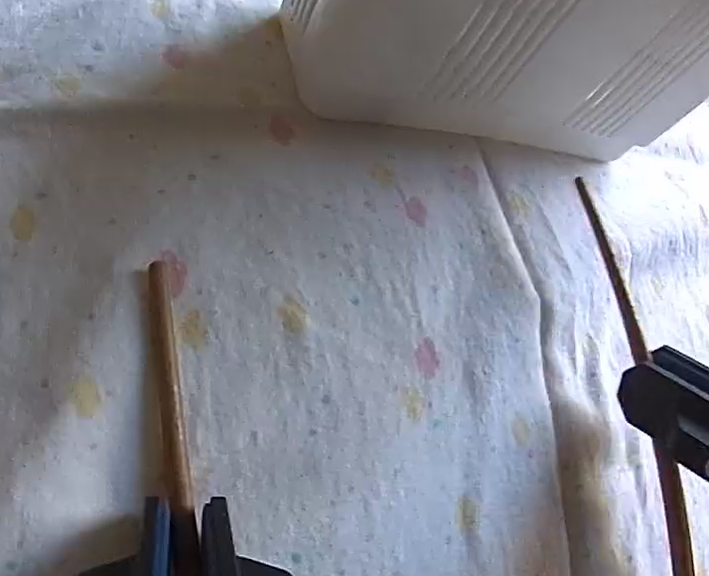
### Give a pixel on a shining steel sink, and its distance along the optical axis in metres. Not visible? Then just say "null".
null

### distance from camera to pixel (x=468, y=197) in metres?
0.183m

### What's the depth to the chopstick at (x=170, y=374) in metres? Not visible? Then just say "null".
0.129m

